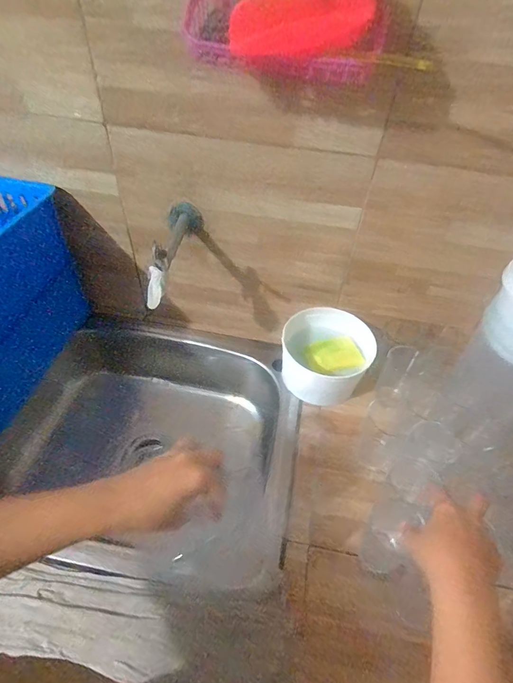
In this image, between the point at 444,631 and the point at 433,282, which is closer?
the point at 444,631

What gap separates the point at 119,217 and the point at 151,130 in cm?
18.4

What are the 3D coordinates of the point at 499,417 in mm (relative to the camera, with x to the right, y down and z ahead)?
(376, 117, 584)

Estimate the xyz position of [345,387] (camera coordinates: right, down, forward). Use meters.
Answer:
(0.165, 0.085, 0.698)

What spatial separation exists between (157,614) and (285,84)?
70.7 centimetres

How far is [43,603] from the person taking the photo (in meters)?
0.487

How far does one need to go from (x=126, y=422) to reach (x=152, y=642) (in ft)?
1.554

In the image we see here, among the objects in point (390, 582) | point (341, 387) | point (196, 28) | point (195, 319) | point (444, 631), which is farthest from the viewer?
point (195, 319)

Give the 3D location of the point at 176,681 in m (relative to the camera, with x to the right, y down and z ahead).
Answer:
(-0.095, 0.404, 0.447)

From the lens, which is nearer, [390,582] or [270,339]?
[390,582]

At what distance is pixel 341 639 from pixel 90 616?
0.324 metres

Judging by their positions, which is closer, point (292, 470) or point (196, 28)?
point (196, 28)

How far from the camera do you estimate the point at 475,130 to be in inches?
19.08

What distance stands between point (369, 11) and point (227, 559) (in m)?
0.673

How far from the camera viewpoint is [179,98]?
1.739 ft

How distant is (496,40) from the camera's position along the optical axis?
1.356ft

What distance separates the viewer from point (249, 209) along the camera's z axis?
0.614m

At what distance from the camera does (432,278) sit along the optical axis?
0.655m

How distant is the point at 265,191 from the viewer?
591mm

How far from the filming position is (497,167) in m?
0.515

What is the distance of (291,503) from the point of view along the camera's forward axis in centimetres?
58.5

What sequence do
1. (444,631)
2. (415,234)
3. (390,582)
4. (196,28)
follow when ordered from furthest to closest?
(415,234)
(390,582)
(196,28)
(444,631)

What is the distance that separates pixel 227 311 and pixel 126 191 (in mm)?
300
